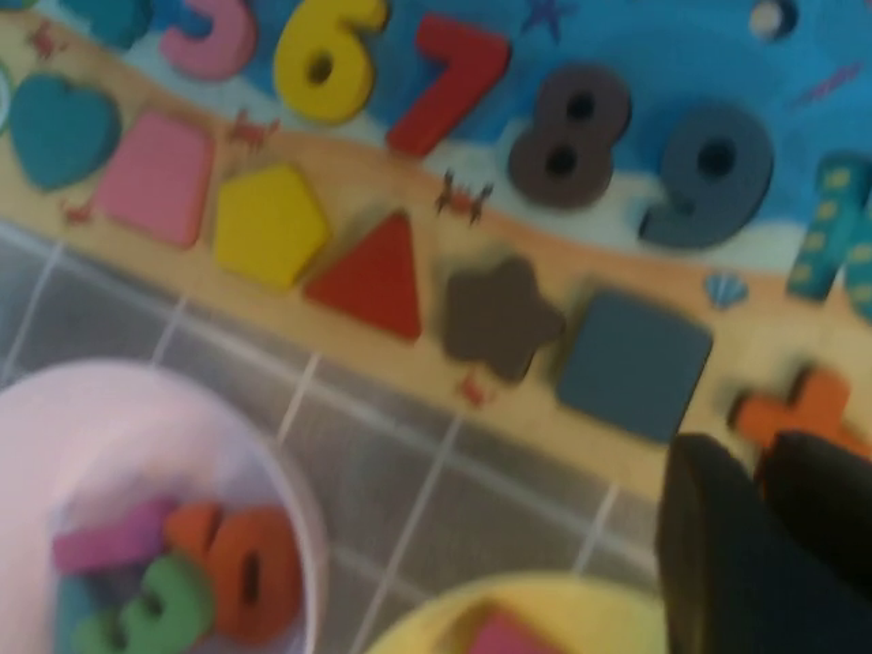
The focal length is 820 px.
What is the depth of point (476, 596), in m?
0.227
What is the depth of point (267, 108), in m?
0.262
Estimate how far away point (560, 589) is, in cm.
22.6
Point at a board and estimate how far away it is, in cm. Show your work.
Pixel: (773, 333)
Opposite edges: (368, 374), (490, 94)
Apparent size = sqrt((490 - 368)^2 + (374 - 94)^2) = 305 px
Actual size ≈ 9.1 cm
Distance = focal length * actual size / apparent size = 820 * 9.1 / 305 = 24.5 cm
